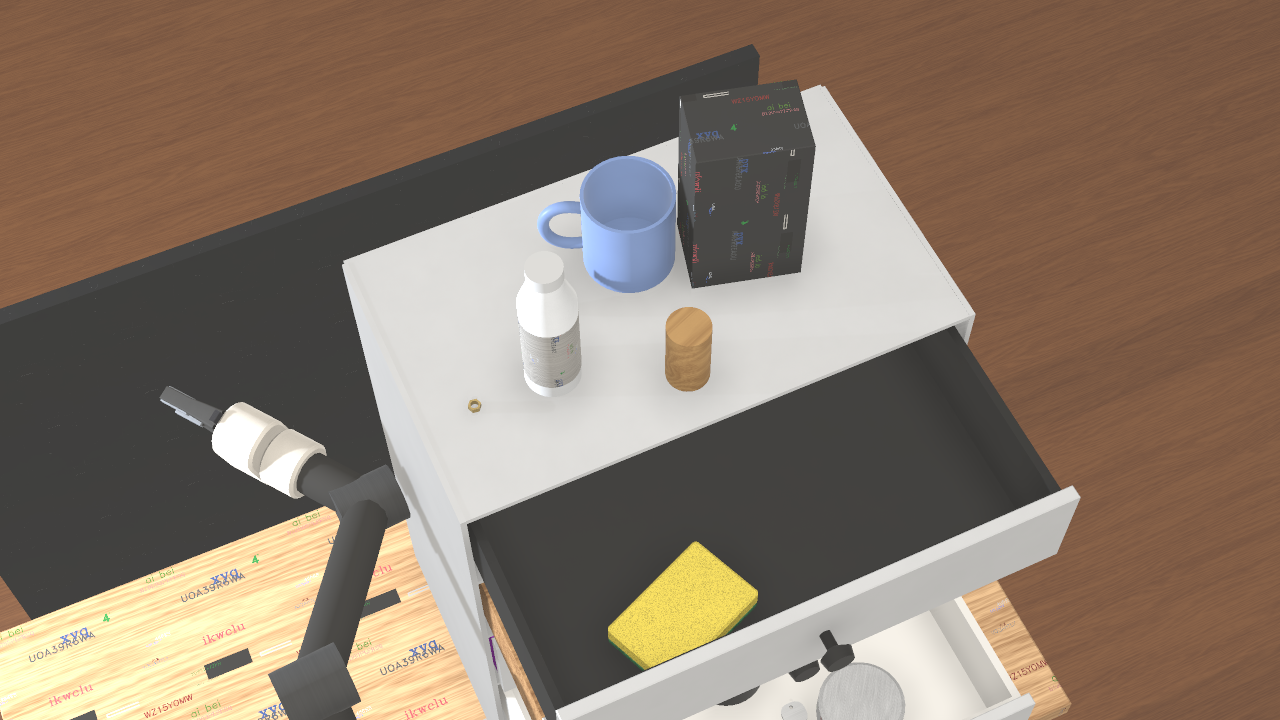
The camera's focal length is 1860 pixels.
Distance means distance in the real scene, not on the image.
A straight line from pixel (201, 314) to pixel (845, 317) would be 0.89m long.
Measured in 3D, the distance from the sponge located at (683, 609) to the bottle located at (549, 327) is 0.26m.
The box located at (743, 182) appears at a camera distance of 1.46m.
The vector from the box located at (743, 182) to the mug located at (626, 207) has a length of 0.17m.
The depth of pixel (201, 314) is 2.14m.
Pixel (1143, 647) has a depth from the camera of 3.01m.
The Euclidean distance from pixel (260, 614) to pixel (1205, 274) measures 2.02m.
